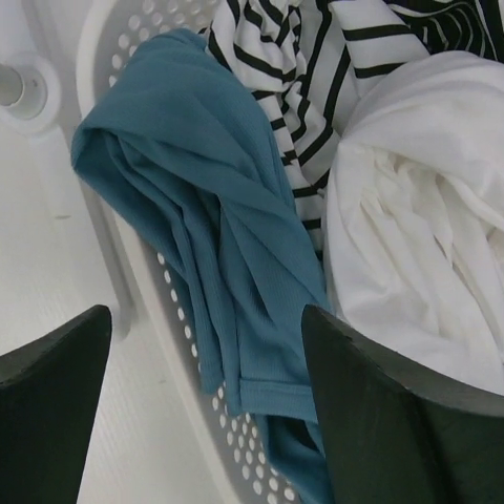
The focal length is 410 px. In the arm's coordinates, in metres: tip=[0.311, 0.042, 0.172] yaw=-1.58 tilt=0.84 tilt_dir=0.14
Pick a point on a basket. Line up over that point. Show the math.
Basket: at (119, 25)
Going straight down, the gripper lands at: (230, 285)
Gap right in the image ≈ -0.061 m
Gap up in the image ≈ 0.141 m
Image right, in the arm's axes = (cos(yaw), sin(yaw)) = (cos(-1.58), sin(-1.58)) = (-0.009, -1.000)
Image up, in the arm's axes = (-sin(yaw), cos(yaw)) = (1.000, -0.009)
Move = gap right · image right + gap up · image up = -0.061 · (-0.009, -1.000) + 0.141 · (1.000, -0.009) = (0.142, 0.060) m
Target = tip + move = (0.311, 0.042) + (0.142, 0.060) = (0.453, 0.102) m
Distance to move = √(0.142² + 0.060²) = 0.154 m
Lined up already (within 0.02 m)? 0.154 ≥ 0.02, so no
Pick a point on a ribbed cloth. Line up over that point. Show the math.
Ribbed cloth: at (175, 147)
Going straight down, the gripper lands at: (230, 285)
Gap right in the image ≈ -0.022 m
Gap up in the image ≈ 0.068 m
Image right, in the arm's axes = (cos(yaw), sin(yaw)) = (cos(-1.58), sin(-1.58)) = (-0.009, -1.000)
Image up, in the arm's axes = (-sin(yaw), cos(yaw)) = (1.000, -0.009)
Move = gap right · image right + gap up · image up = -0.022 · (-0.009, -1.000) + 0.068 · (1.000, -0.009) = (0.068, 0.021) m
Target = tip + move = (0.311, 0.042) + (0.068, 0.021) = (0.379, 0.063) m
Distance to move = √(0.068² + 0.021²) = 0.071 m
Lined up already (within 0.02 m)? 0.071 ≥ 0.02, so no
